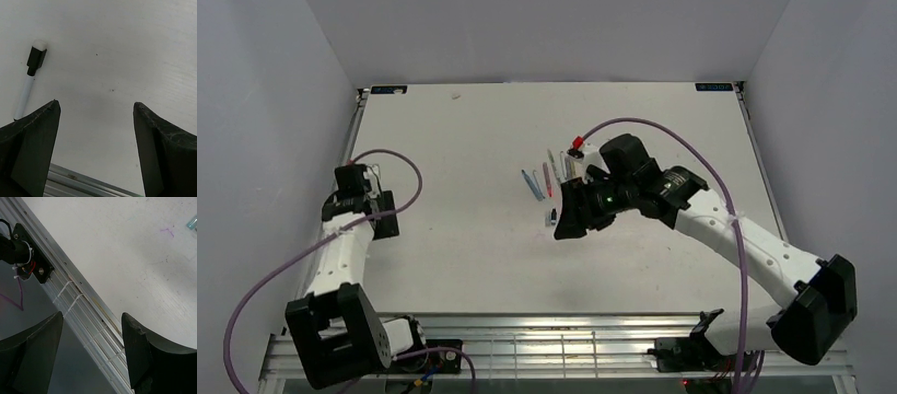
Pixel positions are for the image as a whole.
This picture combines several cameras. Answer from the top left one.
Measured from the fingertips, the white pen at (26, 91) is 11.6 centimetres away.
